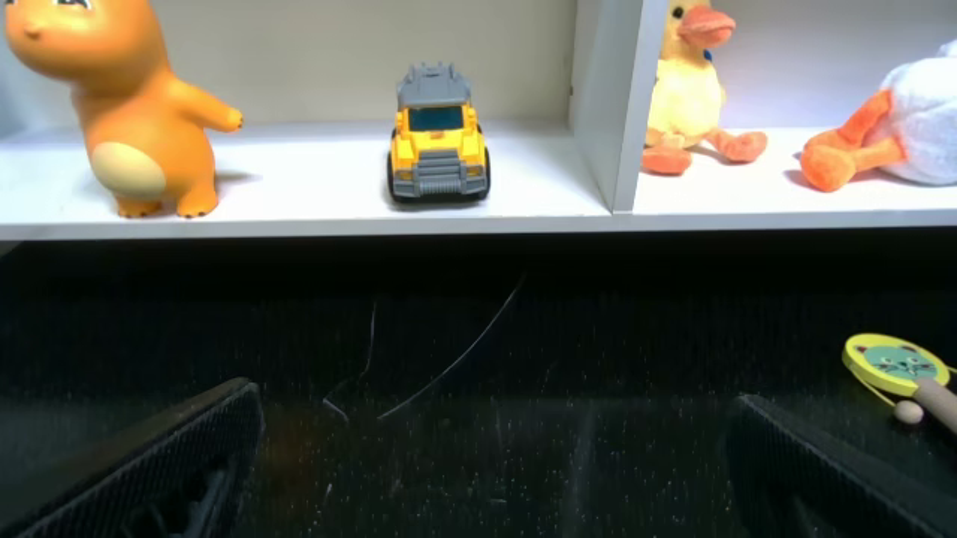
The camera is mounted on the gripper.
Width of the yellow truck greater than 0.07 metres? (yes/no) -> No.
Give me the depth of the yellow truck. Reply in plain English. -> Looks like 0.282 metres.
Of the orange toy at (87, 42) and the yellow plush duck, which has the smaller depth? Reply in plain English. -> I'd say the orange toy.
